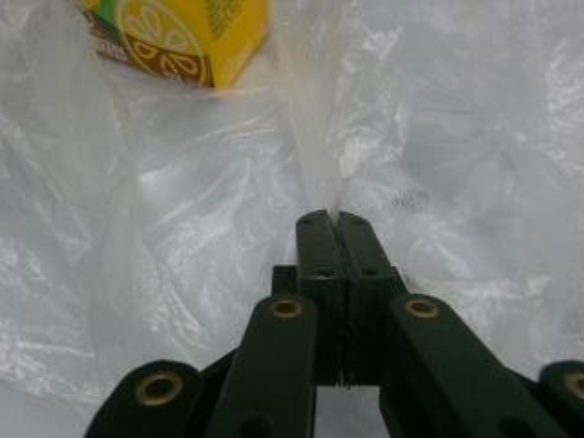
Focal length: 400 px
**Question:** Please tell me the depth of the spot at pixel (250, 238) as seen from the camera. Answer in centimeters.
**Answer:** 9.9

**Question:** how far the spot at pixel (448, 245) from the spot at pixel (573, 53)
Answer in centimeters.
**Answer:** 10.8

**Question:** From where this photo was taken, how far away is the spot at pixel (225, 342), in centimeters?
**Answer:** 8.7

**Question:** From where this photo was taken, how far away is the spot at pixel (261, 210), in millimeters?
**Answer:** 104

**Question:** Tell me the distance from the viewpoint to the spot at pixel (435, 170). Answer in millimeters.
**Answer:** 117

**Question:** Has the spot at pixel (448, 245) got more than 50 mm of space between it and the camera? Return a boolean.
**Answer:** True

